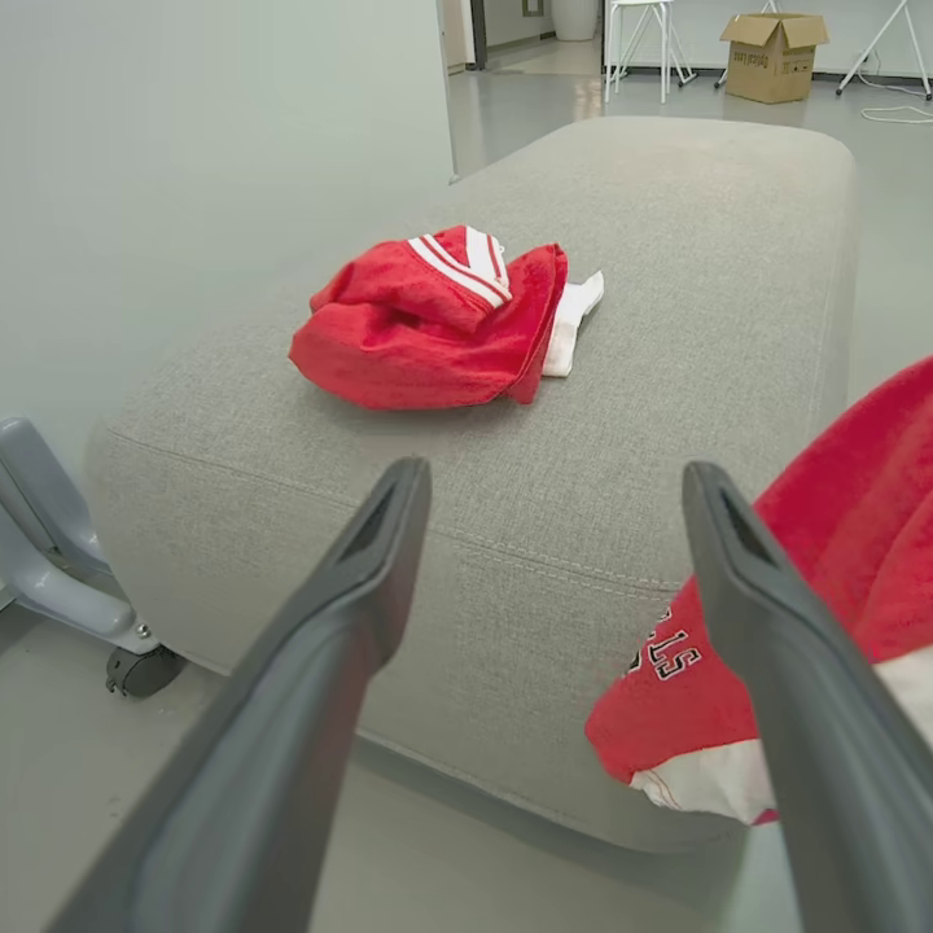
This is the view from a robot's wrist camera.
### Can the hand, opened 0.2 metres, get around the red garment at (424, 334)?
yes

### How far away does the red garment at (424, 334) sit from the point where this was shot? Measure in m.
approximately 0.37 metres

### Q: distance between the cardboard box at (775, 40) and the red garment at (424, 334)? Measure in m.
approximately 3.17 metres

